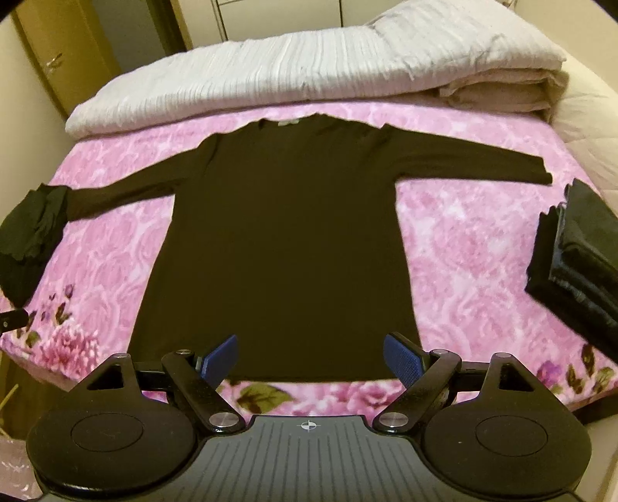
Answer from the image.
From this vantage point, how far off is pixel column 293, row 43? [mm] 883 mm
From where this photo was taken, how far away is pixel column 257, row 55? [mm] 848 mm
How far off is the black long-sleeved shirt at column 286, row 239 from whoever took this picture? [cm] 52.8 cm
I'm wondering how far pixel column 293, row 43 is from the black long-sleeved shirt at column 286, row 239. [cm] 91.8 cm
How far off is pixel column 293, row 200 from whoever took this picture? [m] 0.569 m
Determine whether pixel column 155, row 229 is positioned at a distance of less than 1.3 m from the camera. yep
